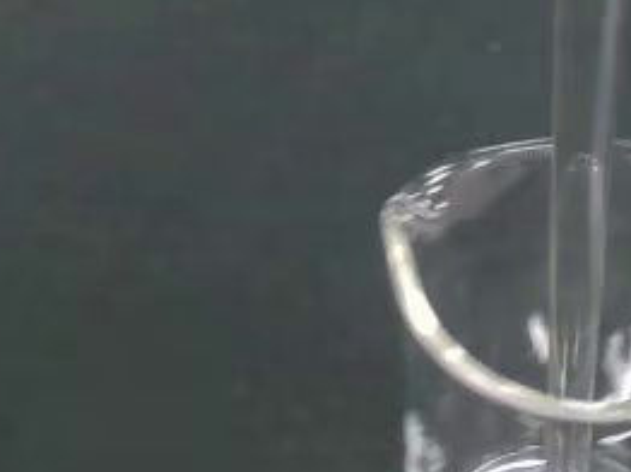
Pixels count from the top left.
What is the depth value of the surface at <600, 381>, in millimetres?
318
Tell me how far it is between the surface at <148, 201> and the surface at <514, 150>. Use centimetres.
15.7
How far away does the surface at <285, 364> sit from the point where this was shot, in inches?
14.8
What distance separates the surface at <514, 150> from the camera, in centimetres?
28.7
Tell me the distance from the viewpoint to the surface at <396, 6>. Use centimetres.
47.3
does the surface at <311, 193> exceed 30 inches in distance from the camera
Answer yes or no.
No.
